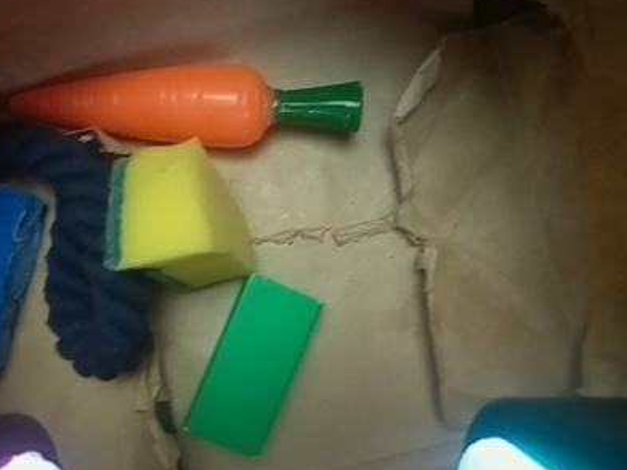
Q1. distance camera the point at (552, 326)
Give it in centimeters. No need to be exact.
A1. 21 centimeters.

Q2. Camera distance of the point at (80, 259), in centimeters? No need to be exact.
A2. 17 centimeters.

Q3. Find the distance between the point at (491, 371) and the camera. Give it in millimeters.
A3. 200 millimeters.

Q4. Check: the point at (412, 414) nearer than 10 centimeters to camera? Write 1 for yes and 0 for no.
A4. 0

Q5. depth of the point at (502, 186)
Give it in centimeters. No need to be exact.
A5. 21 centimeters.

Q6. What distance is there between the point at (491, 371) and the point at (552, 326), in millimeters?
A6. 31 millimeters.

